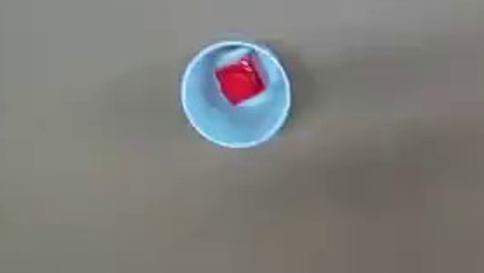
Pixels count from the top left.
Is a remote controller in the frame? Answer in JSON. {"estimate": false}
Give a pixel on the cup, and its distance along the optical axis in m. Answer in JSON. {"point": [226, 126], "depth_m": 0.511}
